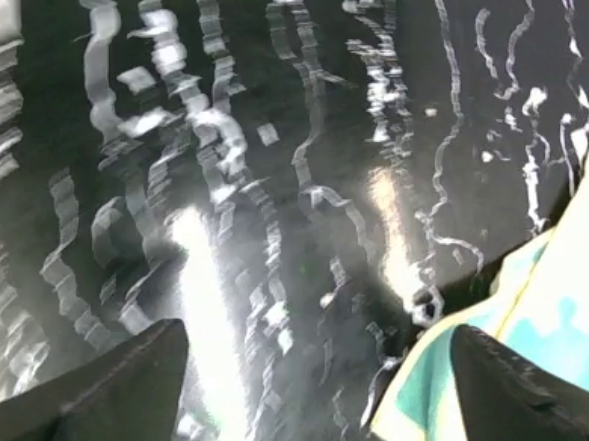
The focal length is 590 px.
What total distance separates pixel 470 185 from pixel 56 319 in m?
0.245

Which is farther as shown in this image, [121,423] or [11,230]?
[11,230]

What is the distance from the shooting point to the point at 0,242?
26.9cm

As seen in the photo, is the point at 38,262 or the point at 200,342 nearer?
the point at 38,262

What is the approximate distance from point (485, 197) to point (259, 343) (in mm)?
169

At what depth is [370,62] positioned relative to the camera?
33.4cm

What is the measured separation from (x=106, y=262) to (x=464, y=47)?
24.0 centimetres

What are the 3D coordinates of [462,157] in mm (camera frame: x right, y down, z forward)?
(103, -38, 359)

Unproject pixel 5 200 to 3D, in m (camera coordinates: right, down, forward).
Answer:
(-0.129, -0.009, 0.270)

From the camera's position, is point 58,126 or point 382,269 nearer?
point 58,126

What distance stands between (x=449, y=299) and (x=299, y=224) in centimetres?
11.0

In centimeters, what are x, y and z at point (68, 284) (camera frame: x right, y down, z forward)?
(-10.6, 3.0, 27.9)

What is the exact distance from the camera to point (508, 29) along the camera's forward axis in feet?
1.210

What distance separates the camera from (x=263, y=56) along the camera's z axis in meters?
0.312

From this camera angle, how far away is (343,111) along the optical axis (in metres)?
0.329

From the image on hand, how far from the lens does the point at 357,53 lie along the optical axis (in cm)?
33.2

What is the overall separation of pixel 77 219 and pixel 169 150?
0.055 meters

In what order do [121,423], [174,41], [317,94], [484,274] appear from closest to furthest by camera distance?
[121,423] → [174,41] → [317,94] → [484,274]

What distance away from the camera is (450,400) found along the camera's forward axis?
33.1 cm

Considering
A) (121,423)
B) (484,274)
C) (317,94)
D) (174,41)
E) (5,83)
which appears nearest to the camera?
(121,423)

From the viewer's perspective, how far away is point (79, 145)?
281mm

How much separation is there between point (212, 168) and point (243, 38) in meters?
0.068

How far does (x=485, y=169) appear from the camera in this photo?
0.365 meters
